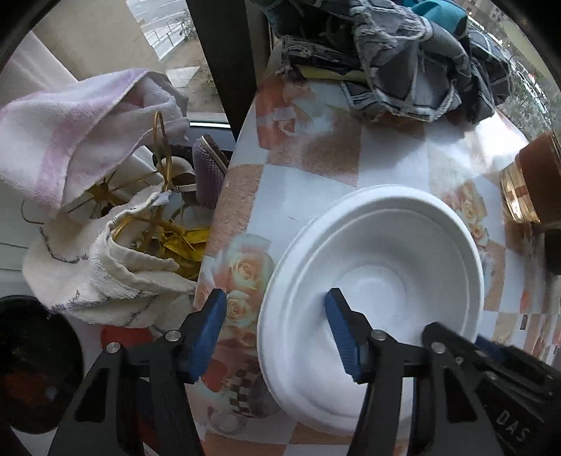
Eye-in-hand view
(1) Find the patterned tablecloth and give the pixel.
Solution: (316, 158)
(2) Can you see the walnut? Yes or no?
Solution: no
